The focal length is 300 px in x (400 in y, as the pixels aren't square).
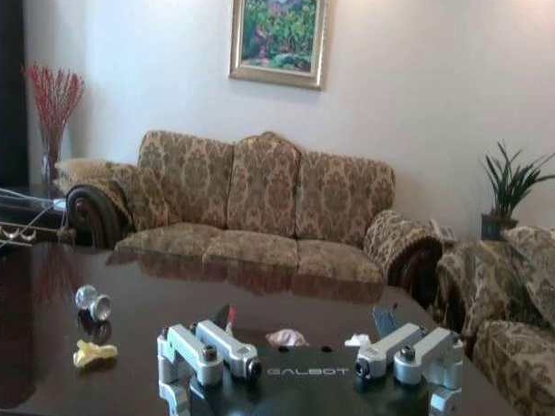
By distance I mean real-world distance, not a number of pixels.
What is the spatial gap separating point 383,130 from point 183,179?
1.718 metres

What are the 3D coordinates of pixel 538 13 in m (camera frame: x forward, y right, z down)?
(2.451, 2.190, -1.226)

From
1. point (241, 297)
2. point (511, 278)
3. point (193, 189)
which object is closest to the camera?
point (241, 297)

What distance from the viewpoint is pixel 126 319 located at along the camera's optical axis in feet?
2.848

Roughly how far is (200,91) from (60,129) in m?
1.215

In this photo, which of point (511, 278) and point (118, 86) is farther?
point (118, 86)

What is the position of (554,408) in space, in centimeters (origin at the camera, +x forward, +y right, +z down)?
(94.4, 91.6, 49.8)

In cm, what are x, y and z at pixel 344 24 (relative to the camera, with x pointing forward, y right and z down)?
(252.1, 57.1, -117.0)

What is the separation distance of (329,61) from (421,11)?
2.715 ft

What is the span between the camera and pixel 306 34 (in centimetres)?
252.8

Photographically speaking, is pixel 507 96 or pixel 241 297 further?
pixel 507 96

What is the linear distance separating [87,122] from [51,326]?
2.336 m

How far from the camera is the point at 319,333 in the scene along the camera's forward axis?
920 millimetres

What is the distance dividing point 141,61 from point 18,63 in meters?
1.026

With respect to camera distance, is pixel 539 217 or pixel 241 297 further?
pixel 539 217

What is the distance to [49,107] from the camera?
249.8cm

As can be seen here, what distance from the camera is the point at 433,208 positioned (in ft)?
8.535

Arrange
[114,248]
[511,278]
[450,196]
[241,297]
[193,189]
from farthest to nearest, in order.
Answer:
[450,196]
[193,189]
[114,248]
[511,278]
[241,297]

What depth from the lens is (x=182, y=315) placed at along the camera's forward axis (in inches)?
36.32

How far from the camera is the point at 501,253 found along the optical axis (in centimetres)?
143.2

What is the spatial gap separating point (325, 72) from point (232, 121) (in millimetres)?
868

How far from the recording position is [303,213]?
2307 mm

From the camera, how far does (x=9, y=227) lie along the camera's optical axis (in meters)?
1.946
